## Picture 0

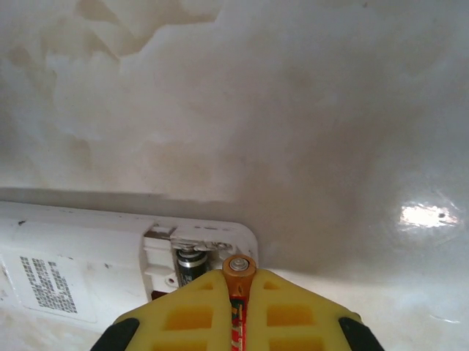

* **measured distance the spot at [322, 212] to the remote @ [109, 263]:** 72 millimetres
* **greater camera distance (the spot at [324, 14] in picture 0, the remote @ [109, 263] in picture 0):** the remote @ [109, 263] in picture 0
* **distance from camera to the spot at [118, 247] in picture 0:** 96 millimetres
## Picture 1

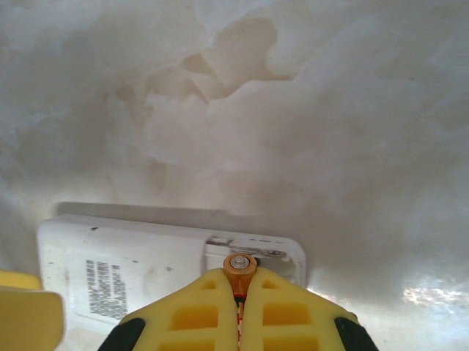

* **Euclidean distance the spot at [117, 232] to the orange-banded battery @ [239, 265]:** 62 millimetres
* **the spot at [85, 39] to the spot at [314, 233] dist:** 135 millimetres
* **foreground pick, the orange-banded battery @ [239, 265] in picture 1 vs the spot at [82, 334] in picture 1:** the orange-banded battery @ [239, 265] in picture 1
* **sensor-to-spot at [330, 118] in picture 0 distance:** 79 millimetres
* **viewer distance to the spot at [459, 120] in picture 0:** 70 millimetres
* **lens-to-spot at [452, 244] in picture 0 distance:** 81 millimetres
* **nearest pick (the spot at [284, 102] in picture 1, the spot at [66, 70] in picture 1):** the spot at [284, 102] in picture 1
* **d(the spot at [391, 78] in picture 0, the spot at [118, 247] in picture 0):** 95 millimetres
